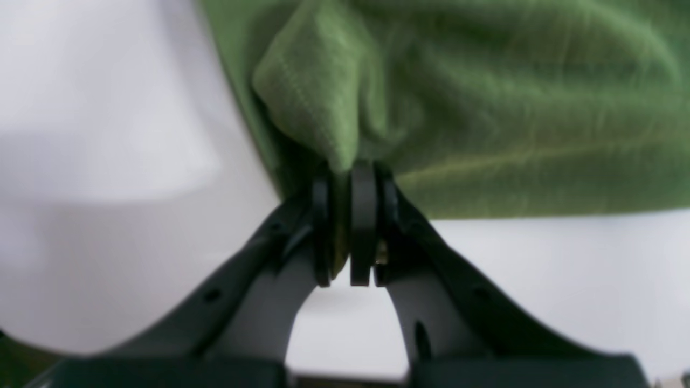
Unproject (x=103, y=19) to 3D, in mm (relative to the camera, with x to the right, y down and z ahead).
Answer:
(-109, -78, 127)

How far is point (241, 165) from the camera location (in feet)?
0.42

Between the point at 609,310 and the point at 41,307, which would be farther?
the point at 41,307

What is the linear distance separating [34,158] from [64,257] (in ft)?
0.18

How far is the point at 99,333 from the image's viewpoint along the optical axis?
0.16m

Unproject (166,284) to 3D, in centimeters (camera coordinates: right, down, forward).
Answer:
(-9.4, 4.5, 14.9)

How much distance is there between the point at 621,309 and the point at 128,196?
227 mm

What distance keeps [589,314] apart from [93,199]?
0.777 ft

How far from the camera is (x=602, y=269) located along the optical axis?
118 mm

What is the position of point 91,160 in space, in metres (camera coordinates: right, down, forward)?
(-0.127, -0.018, 0.143)

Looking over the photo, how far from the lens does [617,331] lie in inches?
4.78

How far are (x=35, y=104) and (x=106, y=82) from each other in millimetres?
46

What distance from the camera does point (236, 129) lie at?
125 millimetres

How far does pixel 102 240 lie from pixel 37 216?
4.2 centimetres

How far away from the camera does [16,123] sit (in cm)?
14.7

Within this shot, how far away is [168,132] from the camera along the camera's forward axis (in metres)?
0.13

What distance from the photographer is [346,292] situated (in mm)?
133

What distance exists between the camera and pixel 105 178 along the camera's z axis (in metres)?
0.14

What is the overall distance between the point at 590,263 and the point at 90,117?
0.762 ft
